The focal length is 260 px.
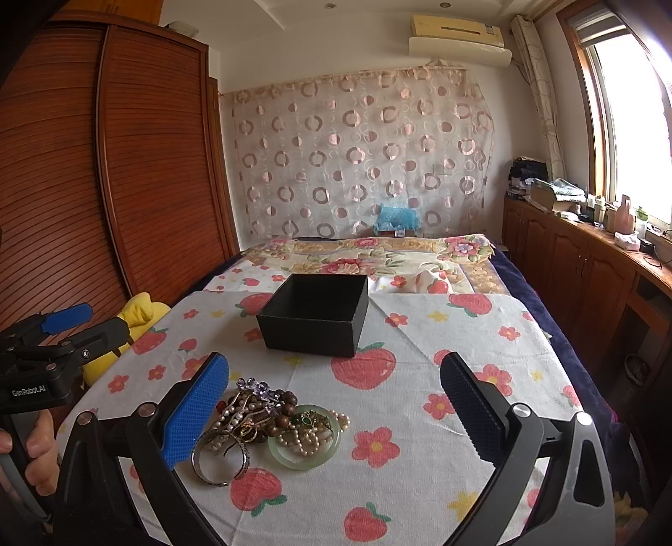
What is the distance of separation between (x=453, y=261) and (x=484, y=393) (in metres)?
1.266

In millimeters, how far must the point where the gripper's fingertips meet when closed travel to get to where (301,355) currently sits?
212

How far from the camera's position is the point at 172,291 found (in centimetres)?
99.8

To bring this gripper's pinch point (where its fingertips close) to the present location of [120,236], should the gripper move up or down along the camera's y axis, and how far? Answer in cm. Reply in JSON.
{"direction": "up", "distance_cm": 20.9}

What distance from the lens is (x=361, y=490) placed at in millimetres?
163

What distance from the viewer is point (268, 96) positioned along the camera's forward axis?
177.1 centimetres

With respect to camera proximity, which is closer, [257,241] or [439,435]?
[439,435]

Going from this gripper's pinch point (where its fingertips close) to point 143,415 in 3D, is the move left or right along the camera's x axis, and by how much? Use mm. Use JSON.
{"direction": "left", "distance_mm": 61}

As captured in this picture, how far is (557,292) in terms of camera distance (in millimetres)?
1115

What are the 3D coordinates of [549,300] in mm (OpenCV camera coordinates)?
(1337, 107, 1193)

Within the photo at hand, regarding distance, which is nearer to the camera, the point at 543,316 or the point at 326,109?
the point at 543,316

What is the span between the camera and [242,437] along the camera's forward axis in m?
0.209

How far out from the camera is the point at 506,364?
26.0cm

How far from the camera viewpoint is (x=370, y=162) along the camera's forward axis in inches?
76.10

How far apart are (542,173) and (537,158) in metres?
0.315

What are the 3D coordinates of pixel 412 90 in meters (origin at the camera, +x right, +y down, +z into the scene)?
(0.618, -1.532, 1.575)

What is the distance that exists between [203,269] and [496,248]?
5.172ft

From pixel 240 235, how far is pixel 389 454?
2491mm

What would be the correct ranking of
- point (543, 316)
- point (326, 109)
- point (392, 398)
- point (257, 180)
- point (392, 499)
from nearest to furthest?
point (392, 499) < point (392, 398) < point (543, 316) < point (326, 109) < point (257, 180)

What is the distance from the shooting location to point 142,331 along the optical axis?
1.853 feet

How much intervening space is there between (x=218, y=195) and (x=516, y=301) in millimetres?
1455

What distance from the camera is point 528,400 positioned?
0.669 ft

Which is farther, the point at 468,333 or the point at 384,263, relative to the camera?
the point at 384,263

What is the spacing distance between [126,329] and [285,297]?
0.282 m

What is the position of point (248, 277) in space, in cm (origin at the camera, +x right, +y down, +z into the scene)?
(-39.3, -2.5, 114.4)

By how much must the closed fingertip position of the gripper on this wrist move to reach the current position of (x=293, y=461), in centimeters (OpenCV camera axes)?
(-3.9, 12.5, 6.4)

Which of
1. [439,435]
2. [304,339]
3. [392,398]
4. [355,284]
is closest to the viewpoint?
[439,435]
